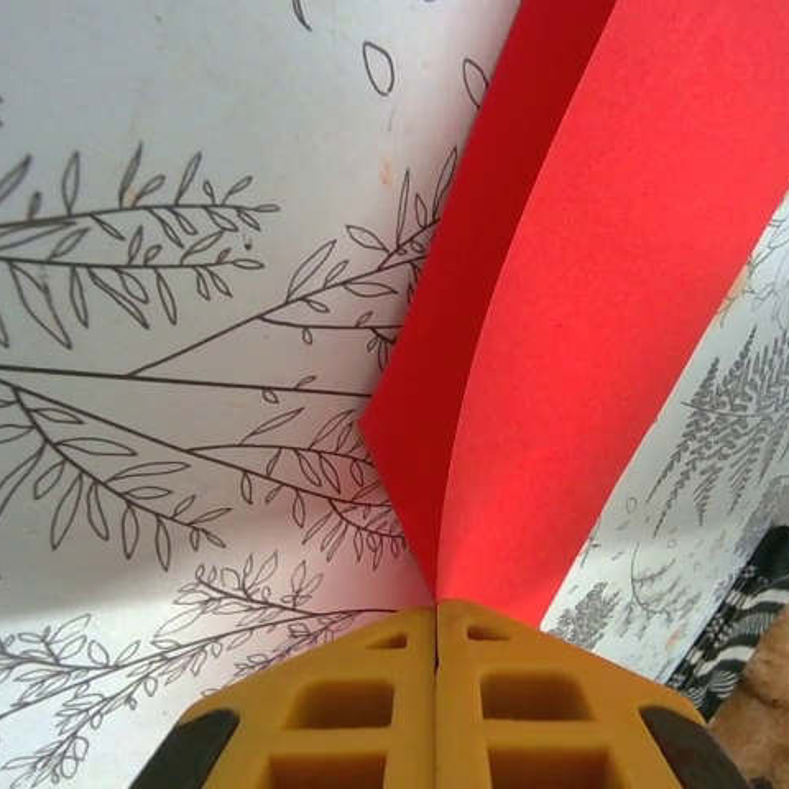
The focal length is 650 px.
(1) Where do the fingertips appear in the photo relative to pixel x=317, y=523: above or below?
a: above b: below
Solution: b
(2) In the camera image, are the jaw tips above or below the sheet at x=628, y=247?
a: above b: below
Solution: b
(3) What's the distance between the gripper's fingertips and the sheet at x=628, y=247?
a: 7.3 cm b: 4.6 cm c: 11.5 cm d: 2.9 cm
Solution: a
